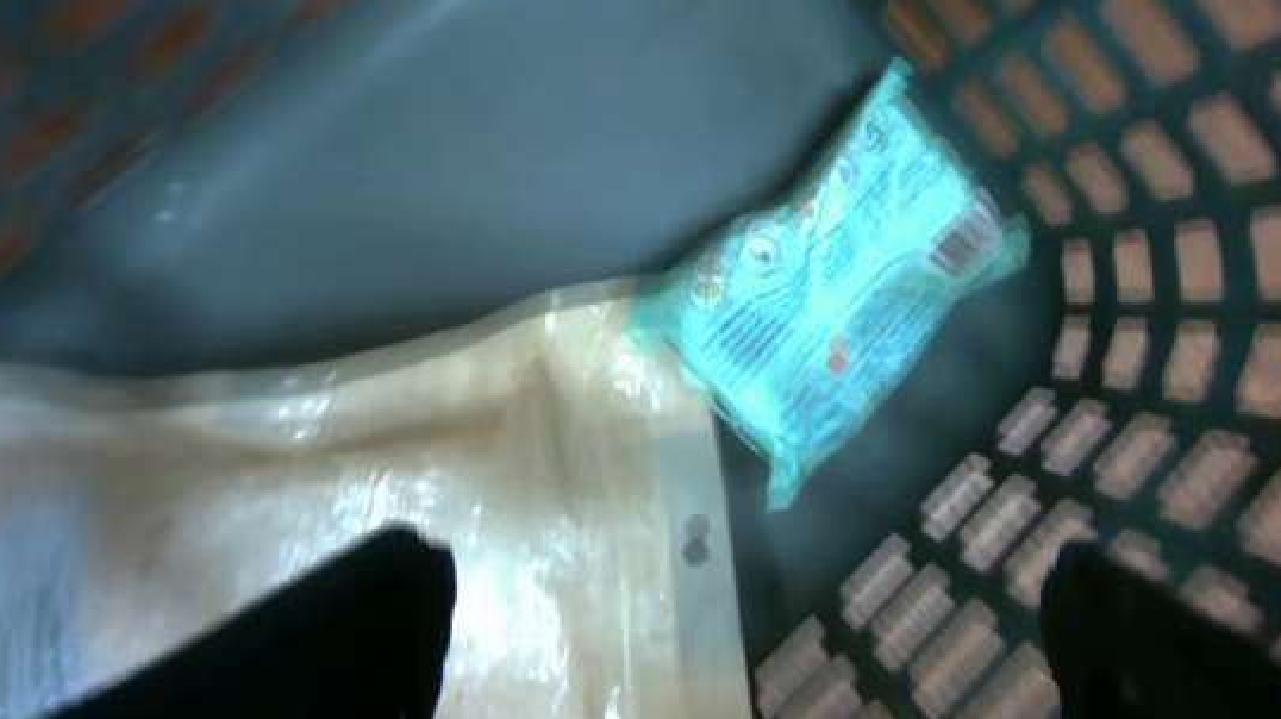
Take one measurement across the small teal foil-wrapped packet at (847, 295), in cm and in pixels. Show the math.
Physical size ≈ 6.3 cm
Opposite edges: (768, 210), (911, 363)
Apparent size = √((911 − 768)² + (363 − 210)²) = 209 px
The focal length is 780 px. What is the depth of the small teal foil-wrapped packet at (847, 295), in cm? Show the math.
Distance = focal length × physical size / apparent size = 780 × 6.3 / 209 = 23.5 cm
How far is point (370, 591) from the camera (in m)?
0.080
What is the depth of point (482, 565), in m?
0.207
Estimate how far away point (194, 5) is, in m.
0.177
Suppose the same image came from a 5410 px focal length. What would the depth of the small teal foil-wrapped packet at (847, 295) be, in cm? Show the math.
Distance = focal length × physical size / apparent size = 5410 × 6.3 / 209 = 163.1 cm
